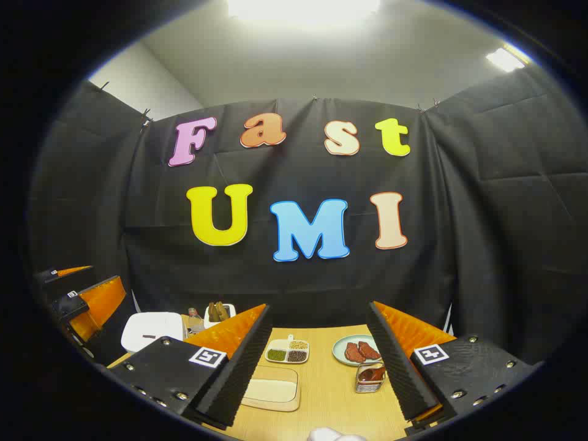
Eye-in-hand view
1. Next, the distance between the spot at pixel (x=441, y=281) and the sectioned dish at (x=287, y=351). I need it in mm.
Somewhere around 801 mm.
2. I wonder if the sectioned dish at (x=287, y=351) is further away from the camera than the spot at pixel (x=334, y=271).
no
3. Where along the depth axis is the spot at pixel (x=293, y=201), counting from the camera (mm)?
Close to 889 mm.
